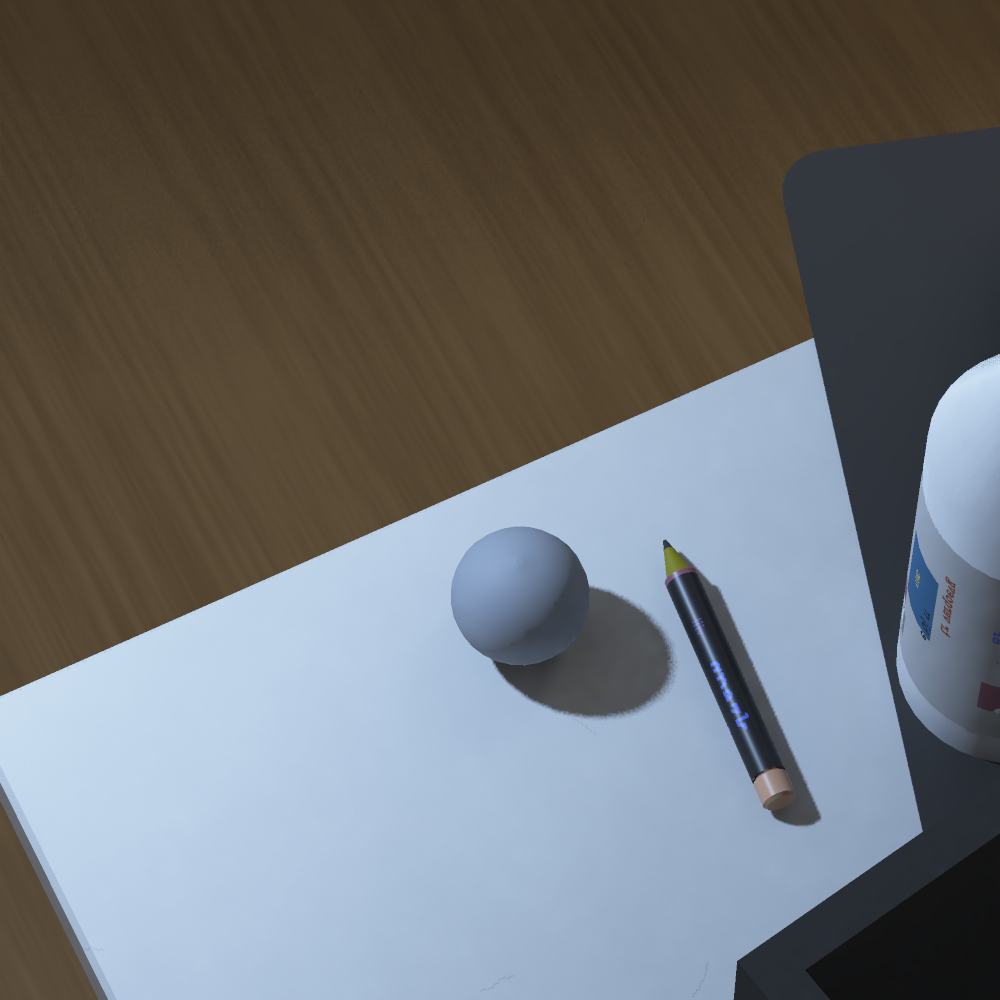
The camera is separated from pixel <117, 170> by 2.24 m.
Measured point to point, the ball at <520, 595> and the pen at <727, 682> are 0.07 m apart.
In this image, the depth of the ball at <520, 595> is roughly 1.22 m.
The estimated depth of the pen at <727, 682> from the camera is 1.24 m.
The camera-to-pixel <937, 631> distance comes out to 1.19 m.
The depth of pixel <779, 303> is 2.20 m.
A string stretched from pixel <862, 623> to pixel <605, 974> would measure 0.13 m.
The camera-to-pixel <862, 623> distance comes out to 1.26 m.
